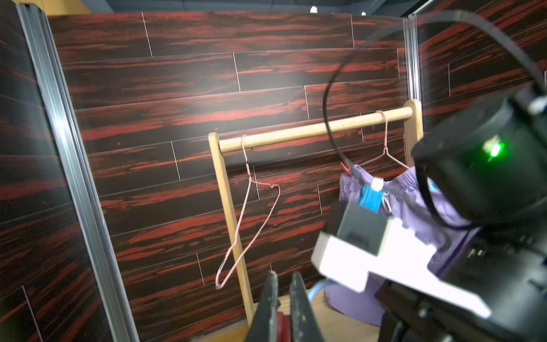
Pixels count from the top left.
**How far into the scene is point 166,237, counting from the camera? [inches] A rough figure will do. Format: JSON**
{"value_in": 22}

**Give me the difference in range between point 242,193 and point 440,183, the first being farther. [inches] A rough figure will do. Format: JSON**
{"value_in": 20}

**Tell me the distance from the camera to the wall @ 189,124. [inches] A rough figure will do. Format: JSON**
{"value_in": 22}

